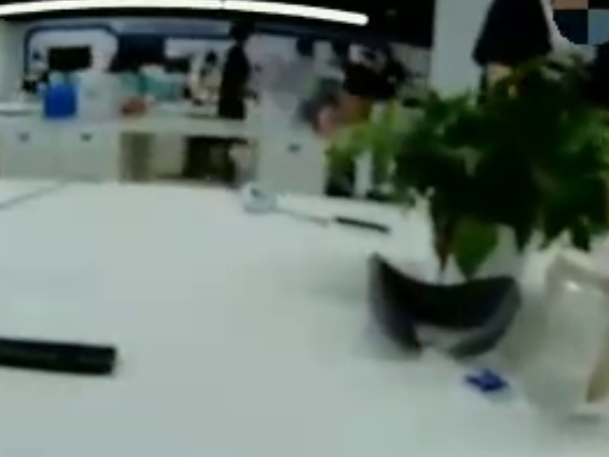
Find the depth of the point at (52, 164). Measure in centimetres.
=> 241.6cm
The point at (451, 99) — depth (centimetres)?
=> 55.6cm
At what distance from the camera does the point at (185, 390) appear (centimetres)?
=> 38.4cm
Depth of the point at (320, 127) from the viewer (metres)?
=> 2.821m
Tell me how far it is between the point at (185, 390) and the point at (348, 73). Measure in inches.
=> 126.9in
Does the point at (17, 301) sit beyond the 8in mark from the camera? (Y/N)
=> Y
